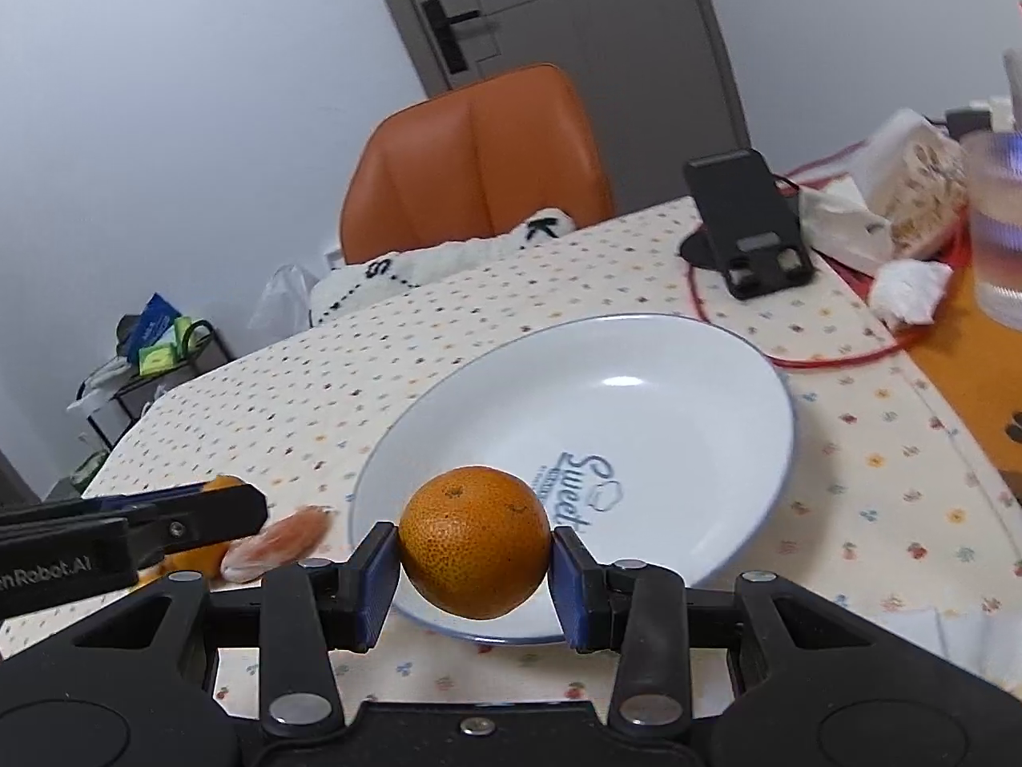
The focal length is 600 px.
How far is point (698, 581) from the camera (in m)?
0.18
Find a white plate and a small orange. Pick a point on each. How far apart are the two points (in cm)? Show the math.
White plate: pixel (649, 430), depth ≈ 28.8 cm
Small orange: pixel (475, 528), depth ≈ 12.7 cm
Difference in the image plane ≈ 8.6 cm
Depth difference = 28.8 − 12.7 = 16.1 cm
Distance = √(difference in the image plane² + depth difference²) = √(8.6² + 16.1²) = 18.3 cm
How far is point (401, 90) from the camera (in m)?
1.57
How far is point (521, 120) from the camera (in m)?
0.77
